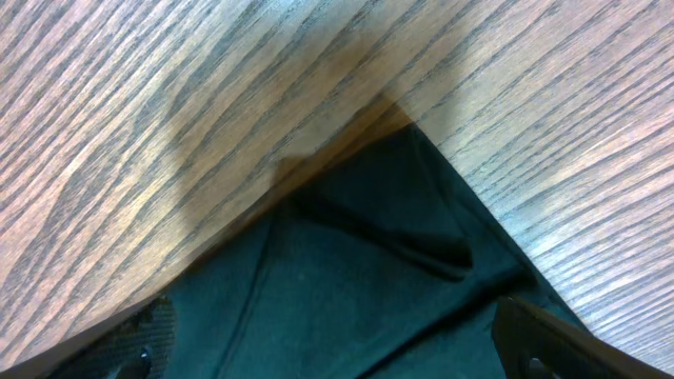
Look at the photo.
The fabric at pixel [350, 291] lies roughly 0.062 metres from the fingertips.
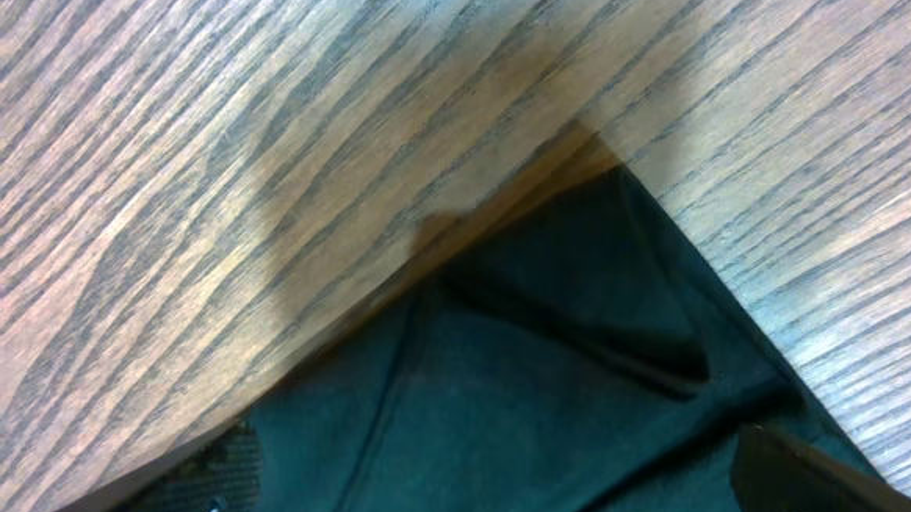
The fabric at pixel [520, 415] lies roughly 0.062 metres from the fingertips.
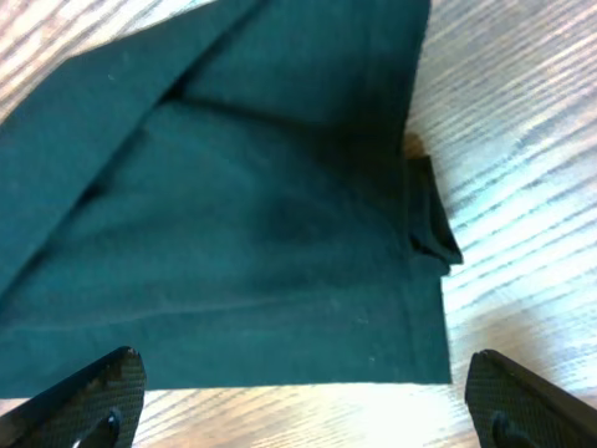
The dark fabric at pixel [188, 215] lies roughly 0.119 metres from the fingertips.
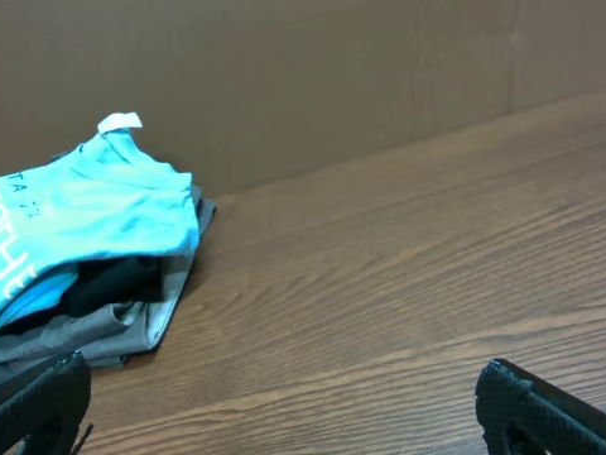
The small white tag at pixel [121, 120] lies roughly 0.436 metres from the fingertips.
